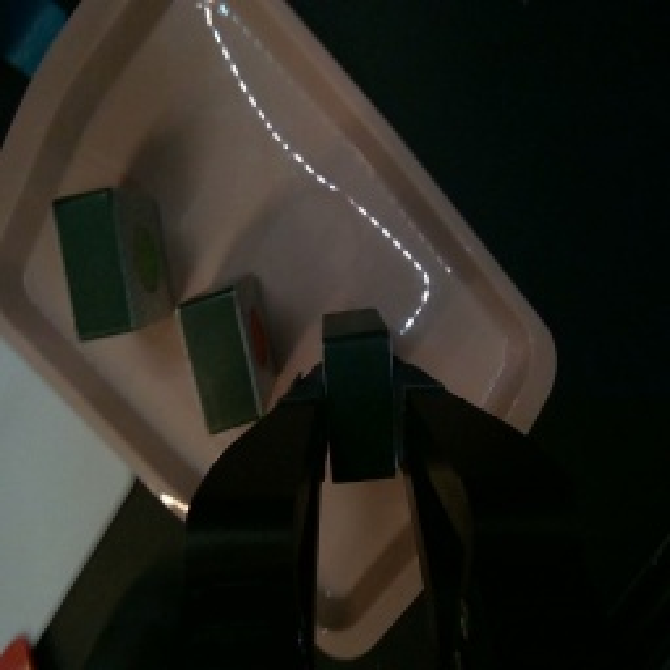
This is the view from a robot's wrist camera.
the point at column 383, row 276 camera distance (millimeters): 178
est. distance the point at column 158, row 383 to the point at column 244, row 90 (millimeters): 100
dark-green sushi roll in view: NO.
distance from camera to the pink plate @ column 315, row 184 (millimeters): 172
